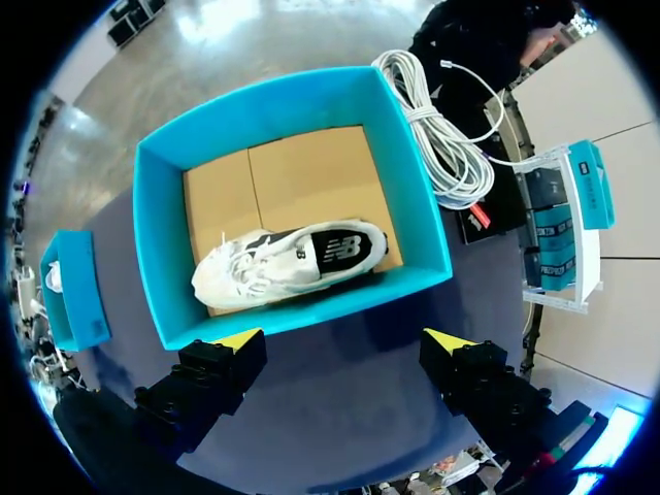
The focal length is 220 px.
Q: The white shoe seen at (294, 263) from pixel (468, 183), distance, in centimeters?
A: 30.4 cm
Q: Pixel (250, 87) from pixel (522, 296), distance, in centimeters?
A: 68.4 cm
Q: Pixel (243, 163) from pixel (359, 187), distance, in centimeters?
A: 20.8 cm
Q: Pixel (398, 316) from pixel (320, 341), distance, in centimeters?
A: 14.3 cm
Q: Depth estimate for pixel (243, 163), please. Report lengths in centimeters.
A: 32.8 cm
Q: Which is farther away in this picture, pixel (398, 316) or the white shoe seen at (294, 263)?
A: Pixel (398, 316)
